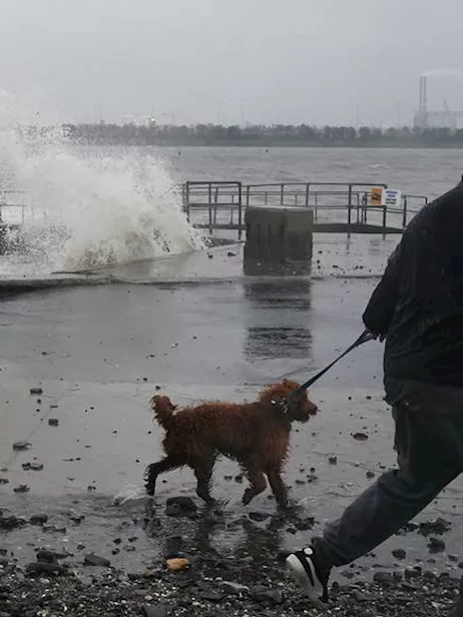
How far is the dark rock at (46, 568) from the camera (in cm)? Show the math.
Opposite edges: (25, 569), (67, 569)
Physical size ≈ 16.4 cm
Apparent size = 67 - 25 = 42 px
Focal length ≈ 1090 px
Depth = focal length · physical size / apparent size = 1090 · 16.4 / 42 = 425.6 cm
